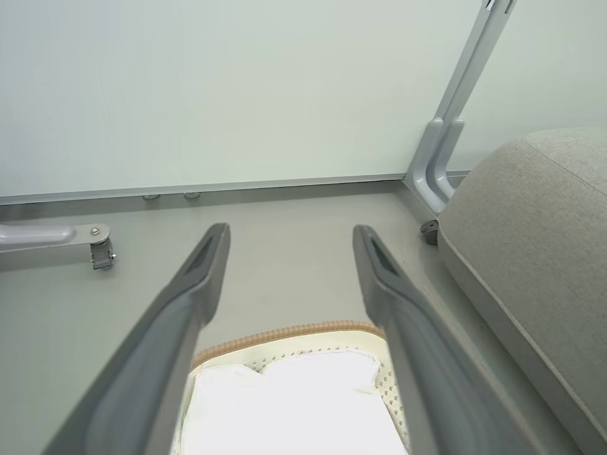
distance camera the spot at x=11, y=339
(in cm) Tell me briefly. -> It's 44.4 cm away.
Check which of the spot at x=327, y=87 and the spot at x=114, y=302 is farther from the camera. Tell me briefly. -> The farther one is the spot at x=327, y=87.
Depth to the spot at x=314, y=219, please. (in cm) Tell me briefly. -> It's 75.8 cm away.
